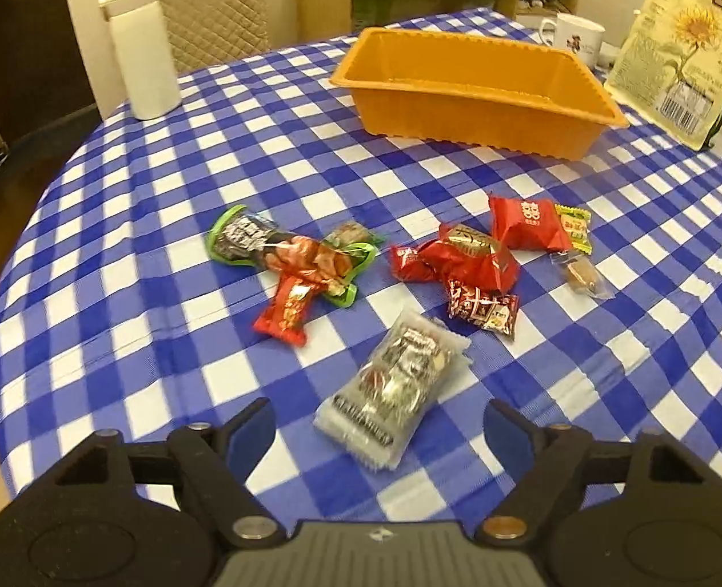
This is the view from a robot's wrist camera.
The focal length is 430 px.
Query: Could you figure out which of the surface at <521, 22> and the surface at <646, 2> is farther away?
Result: The surface at <521, 22>, it's more distant.
Query: Estimate, in the real 3D scene, the distance from the surface at <320, 105> to the surface at <80, 169>. I need it in cm.
Result: They're about 29.1 centimeters apart.
Query: In this image, is the surface at <80, 169> over 20 centimeters away from the camera? (Y/N)
Result: Y
Query: What's the camera's distance to the surface at <487, 106> (cm)?
Result: 34.0 centimeters.
Query: the camera and the surface at <320, 105> more than 80 centimeters apart? (Y/N)
Result: N
